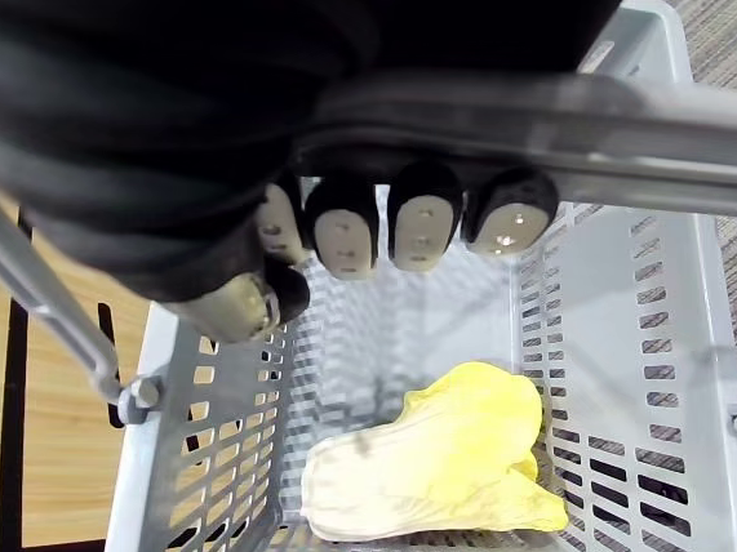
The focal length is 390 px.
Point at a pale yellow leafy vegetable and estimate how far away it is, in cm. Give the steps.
Location: (453, 462)
Edges: (308, 457), (533, 445)
Span in pixels = √((533 − 308)² + (457 − 445)²) = 225 px
Physical span ≈ 16.3 cm
Distance = focal length × physical span ÷ span in pixels = 390 × 16.3 ÷ 225 = 28.3 cm
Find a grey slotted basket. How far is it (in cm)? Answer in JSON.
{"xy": [608, 314], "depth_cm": 23.8}
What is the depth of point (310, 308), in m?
0.355
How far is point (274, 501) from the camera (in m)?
0.302
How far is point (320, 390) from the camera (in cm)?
34.3
